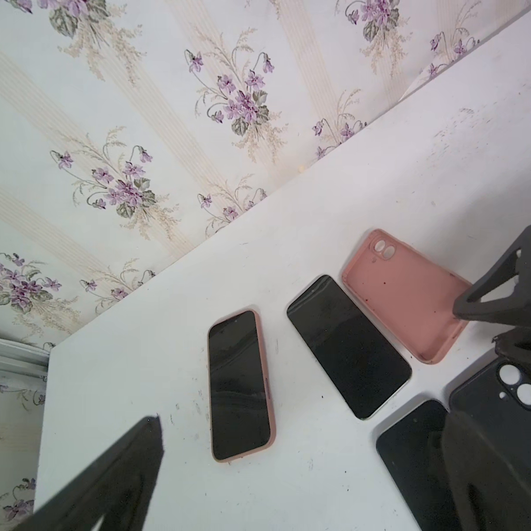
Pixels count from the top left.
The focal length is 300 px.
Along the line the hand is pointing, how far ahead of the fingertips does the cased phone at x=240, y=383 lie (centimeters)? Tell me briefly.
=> 18.6 centimeters forward.
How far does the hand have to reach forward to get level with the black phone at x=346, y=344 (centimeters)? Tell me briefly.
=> Approximately 18.7 centimeters.
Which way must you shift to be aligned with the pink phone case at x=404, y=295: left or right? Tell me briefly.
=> Right, that's it.
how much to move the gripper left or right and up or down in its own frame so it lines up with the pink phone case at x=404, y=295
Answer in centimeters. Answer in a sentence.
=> Shift 11.0 centimeters to the right and 9.1 centimeters down.
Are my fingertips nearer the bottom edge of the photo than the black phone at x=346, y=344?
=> Yes.
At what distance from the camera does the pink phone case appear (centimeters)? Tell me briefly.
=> About 32.9 centimeters from the camera.
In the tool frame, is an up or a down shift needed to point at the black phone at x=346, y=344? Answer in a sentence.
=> To aim directly at the black phone at x=346, y=344, the end effector must shift, in its own frame, down.
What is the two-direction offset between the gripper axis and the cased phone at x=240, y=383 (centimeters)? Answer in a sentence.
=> Aligning the claw with the cased phone at x=240, y=383 in gripper coordinates takes 7.4 centimeters to the left and 18.5 centimeters down.
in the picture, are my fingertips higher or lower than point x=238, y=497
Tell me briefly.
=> In the picture, the fingertips appear higher than point x=238, y=497.
